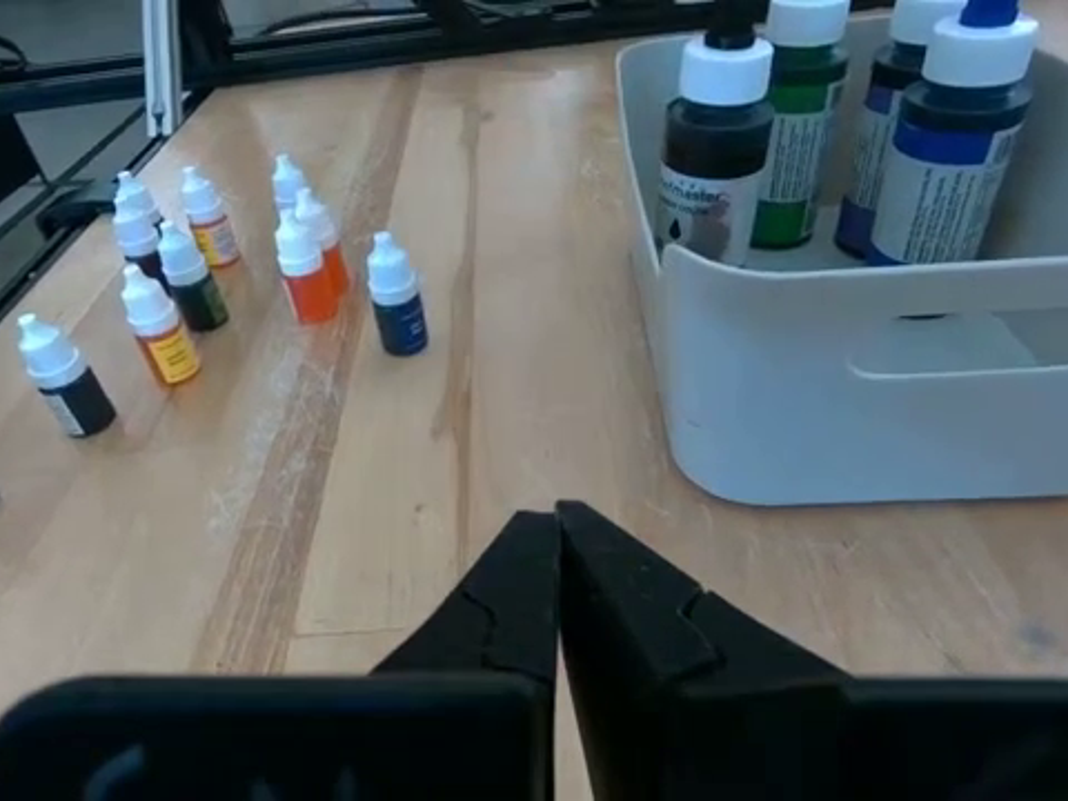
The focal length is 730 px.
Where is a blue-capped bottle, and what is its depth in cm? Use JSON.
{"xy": [966, 99], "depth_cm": 21.5}
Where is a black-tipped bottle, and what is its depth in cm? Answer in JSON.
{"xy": [719, 112], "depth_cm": 22.6}
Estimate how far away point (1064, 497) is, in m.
0.20
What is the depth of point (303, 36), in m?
0.63
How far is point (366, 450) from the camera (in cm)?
24.7
